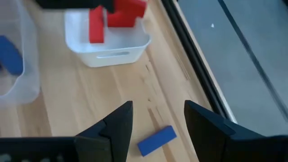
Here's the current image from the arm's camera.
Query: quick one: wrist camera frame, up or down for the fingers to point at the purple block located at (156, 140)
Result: down
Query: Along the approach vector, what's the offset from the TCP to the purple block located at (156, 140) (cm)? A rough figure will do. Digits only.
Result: 12
